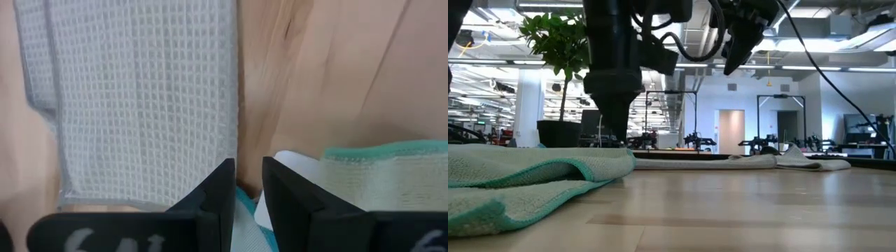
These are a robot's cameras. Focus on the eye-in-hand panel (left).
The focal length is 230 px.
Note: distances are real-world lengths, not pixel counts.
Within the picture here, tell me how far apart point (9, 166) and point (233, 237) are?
11.16 inches

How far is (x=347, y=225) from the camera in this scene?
42 mm

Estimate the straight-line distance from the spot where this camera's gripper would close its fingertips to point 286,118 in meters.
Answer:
0.053

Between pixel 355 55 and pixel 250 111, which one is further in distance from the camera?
pixel 250 111

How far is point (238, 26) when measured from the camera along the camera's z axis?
14.6cm

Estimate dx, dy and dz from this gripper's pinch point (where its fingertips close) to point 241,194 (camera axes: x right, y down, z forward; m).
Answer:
(0.001, 0.027, 0.047)

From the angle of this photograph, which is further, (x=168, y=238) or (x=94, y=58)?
(x=94, y=58)

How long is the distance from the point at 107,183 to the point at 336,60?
215 millimetres

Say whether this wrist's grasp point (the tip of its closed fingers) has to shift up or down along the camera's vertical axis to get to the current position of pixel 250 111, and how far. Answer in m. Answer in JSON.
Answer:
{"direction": "up", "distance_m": 0.030}

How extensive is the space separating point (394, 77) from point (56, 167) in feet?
0.988

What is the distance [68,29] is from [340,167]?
237 mm

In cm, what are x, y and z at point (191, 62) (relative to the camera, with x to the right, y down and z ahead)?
(-2.4, -4.7, 16.1)

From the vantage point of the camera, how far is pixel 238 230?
6.29 inches

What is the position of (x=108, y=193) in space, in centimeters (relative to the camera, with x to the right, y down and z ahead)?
(-11.3, 6.2, 21.6)

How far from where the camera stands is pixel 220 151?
16.7 cm

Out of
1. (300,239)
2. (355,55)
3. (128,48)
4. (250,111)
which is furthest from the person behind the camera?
(128,48)

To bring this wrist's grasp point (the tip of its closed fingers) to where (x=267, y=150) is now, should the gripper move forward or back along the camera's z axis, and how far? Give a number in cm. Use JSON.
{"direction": "forward", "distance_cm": 4.5}

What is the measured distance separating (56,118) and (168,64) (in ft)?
0.459

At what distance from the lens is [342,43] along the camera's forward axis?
0.419 feet

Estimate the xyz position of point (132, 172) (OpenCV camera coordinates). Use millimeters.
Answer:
(-83, 40, 200)

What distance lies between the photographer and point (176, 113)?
174 millimetres

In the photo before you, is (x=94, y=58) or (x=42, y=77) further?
(x=42, y=77)

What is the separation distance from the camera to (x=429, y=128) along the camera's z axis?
4.76 inches

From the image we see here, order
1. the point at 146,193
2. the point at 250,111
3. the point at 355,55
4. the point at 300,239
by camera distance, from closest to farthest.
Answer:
the point at 300,239 < the point at 355,55 < the point at 250,111 < the point at 146,193

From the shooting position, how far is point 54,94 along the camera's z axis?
0.216 meters

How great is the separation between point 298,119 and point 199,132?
0.072 m

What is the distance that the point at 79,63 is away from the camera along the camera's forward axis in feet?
0.649
